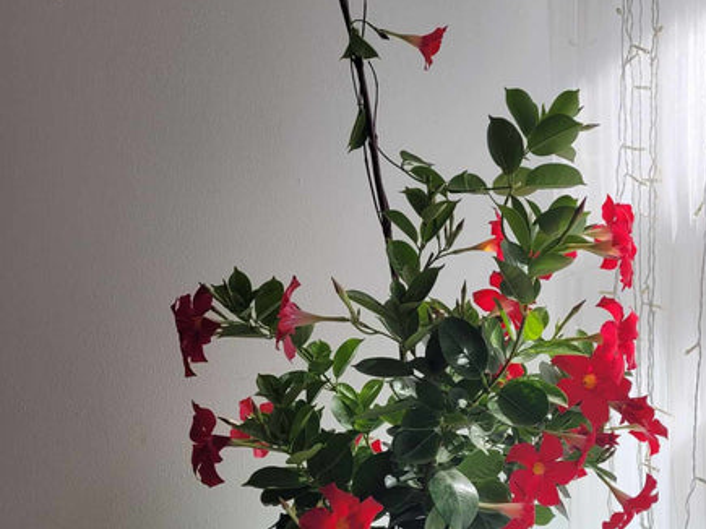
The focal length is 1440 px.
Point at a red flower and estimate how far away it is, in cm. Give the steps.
Pixel: (615, 239)
Edges: (609, 197), (624, 286)
Span in pixels = √((624 - 609)² + (286 - 197)²) = 90 px
Actual span ≈ 8.5 cm
Depth = focal length · actual span / span in pixels = 1440 · 8.5 / 90 = 136.0 cm
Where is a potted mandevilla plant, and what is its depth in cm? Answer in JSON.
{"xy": [426, 442], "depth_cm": 131.6}
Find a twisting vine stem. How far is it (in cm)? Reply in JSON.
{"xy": [348, 12], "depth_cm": 144.6}
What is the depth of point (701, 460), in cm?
173.5
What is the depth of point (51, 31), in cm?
153.7
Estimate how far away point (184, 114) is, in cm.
165.2
